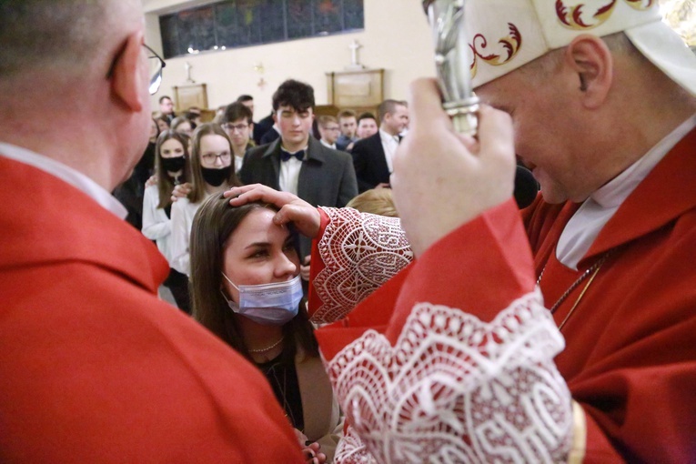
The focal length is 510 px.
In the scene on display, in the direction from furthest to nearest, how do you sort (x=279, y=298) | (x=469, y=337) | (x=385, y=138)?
(x=385, y=138), (x=279, y=298), (x=469, y=337)

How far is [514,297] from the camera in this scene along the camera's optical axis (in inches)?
26.7

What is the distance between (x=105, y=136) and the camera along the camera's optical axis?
0.83 metres

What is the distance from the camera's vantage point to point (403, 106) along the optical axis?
6.36m

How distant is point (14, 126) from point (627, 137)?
1166 mm

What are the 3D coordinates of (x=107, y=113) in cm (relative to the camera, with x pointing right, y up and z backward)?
(-39, 19, -83)

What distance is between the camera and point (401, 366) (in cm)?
71

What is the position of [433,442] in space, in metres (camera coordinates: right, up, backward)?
(0.12, -0.28, -0.68)

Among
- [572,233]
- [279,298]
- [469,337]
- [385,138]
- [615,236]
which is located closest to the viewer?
[469,337]

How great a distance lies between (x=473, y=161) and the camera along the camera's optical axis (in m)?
0.70

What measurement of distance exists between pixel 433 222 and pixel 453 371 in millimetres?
210

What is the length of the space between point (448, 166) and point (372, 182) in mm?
4688

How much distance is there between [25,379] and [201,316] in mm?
1323

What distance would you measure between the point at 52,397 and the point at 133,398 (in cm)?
10

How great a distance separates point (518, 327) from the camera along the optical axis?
66cm

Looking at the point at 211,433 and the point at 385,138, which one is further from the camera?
the point at 385,138

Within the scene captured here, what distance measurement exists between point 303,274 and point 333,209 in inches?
24.6

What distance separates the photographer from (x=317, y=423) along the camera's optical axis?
6.04ft

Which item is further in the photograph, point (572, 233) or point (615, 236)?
point (572, 233)

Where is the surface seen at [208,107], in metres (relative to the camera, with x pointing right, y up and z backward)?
(-4.33, 3.86, -15.79)

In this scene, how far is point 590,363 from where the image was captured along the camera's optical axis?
0.97 m

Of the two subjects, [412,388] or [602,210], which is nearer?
[412,388]

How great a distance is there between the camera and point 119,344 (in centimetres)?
70
